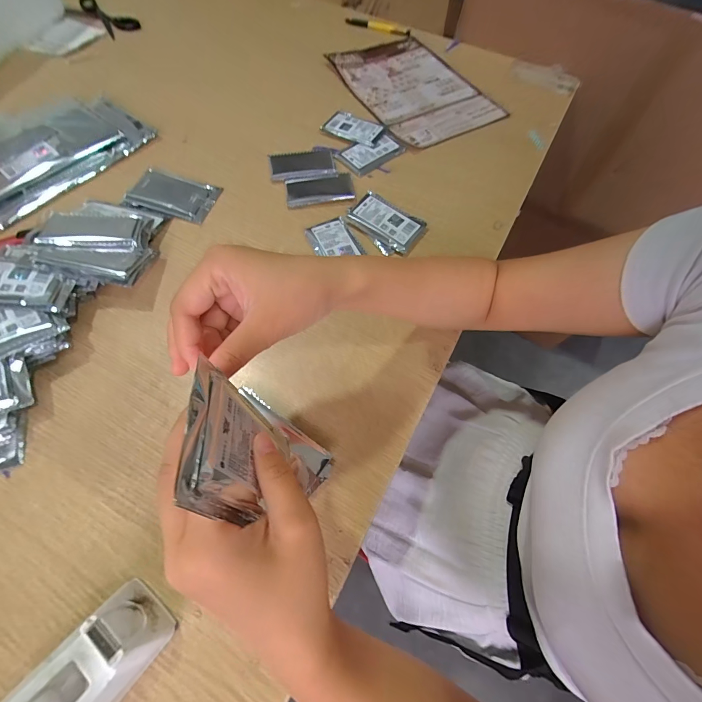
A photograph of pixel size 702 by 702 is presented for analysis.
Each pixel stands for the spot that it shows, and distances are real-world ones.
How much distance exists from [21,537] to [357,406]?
31.7 centimetres

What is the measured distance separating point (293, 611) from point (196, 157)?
59.3 centimetres

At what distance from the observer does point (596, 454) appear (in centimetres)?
21.0

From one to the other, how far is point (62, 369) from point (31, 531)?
0.155 meters

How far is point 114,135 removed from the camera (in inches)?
19.50

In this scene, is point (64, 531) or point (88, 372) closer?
point (64, 531)

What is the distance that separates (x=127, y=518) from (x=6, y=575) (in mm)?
97

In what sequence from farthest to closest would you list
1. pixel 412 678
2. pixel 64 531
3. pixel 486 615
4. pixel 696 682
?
pixel 486 615 > pixel 64 531 > pixel 412 678 > pixel 696 682

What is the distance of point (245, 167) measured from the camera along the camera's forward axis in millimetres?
499

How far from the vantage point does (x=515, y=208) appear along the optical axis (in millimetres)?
469

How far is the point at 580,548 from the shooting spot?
197 mm

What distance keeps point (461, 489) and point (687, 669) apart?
0.226 meters

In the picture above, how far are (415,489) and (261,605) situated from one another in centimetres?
31.7

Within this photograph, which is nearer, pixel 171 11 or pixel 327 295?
pixel 327 295

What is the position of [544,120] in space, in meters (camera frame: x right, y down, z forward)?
(0.330, -0.392, 0.555)

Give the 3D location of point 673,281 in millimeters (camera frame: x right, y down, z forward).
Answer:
(196, -42, 198)

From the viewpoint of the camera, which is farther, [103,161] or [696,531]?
[103,161]

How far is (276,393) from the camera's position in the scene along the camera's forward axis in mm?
343

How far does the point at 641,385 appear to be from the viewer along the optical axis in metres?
0.207

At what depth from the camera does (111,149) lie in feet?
1.613

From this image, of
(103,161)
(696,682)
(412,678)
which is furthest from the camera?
(103,161)

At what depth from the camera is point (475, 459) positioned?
388 millimetres

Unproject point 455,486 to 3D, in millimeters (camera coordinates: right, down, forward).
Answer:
(122, 159, 381)
